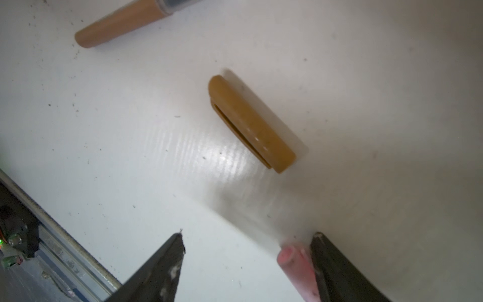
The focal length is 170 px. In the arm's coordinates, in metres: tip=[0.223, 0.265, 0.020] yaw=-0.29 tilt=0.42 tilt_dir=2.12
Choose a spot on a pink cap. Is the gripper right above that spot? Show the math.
Pink cap: pixel (293, 263)
Where the gripper would land: (254, 227)
Gap right in the image ≈ 0.026 m
Gap up in the image ≈ -0.011 m
Image right, in the arm's axes = (cos(yaw), sin(yaw)) = (cos(-0.29), sin(-0.29)) = (0.958, -0.286)
Image up, in the arm's axes = (-sin(yaw), cos(yaw)) = (0.286, 0.958)
Move = gap right * image right + gap up * image up = 0.026 * (0.958, -0.286) + (-0.011) * (0.286, 0.958) = (0.022, -0.018) m
Goal = tip + move = (0.223, 0.265) + (0.022, -0.018) = (0.245, 0.247) m
Distance to move = sqrt(0.022^2 + (-0.018)^2) = 0.028 m
Lined up (within 0.02 m)? 0.028 >= 0.02, so no
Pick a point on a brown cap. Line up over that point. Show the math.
Brown cap: pixel (251, 122)
Where the gripper would land: (254, 227)
Gap right in the image ≈ 0.001 m
Gap up in the image ≈ 0.063 m
Image right, in the arm's axes = (cos(yaw), sin(yaw)) = (cos(-0.29), sin(-0.29)) = (0.958, -0.286)
Image up, in the arm's axes = (-sin(yaw), cos(yaw)) = (0.286, 0.958)
Move = gap right * image right + gap up * image up = 0.001 * (0.958, -0.286) + 0.063 * (0.286, 0.958) = (0.019, 0.060) m
Goal = tip + move = (0.223, 0.265) + (0.019, 0.060) = (0.242, 0.325) m
Distance to move = sqrt(0.019^2 + 0.060^2) = 0.063 m
Lined up before moving (within 0.02 m)? 0.063 >= 0.02, so no
